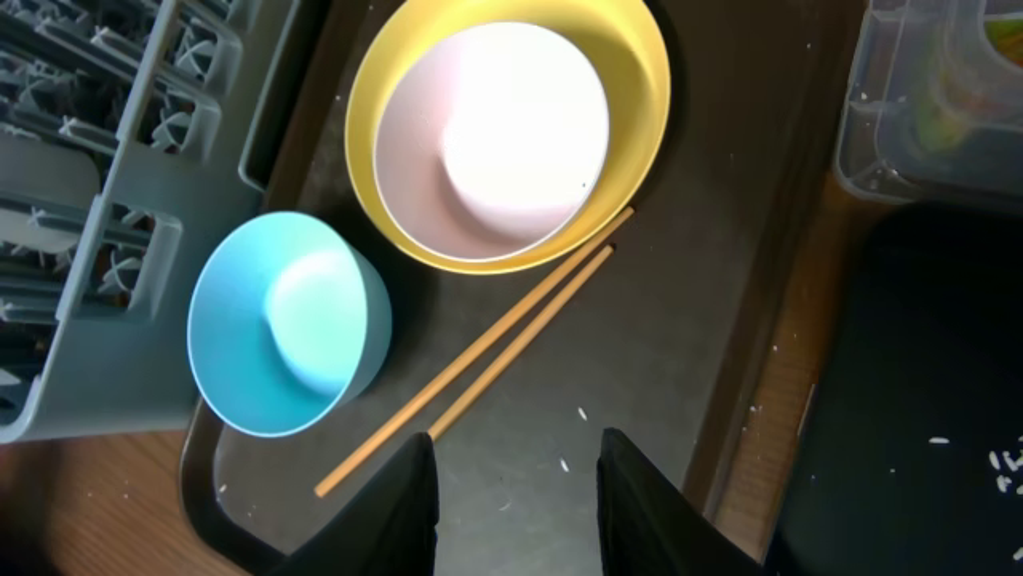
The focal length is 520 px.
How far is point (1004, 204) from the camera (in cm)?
21.6
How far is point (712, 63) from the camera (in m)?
0.27
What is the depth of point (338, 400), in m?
0.26
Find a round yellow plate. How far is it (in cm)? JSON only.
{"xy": [609, 26], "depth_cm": 27.8}
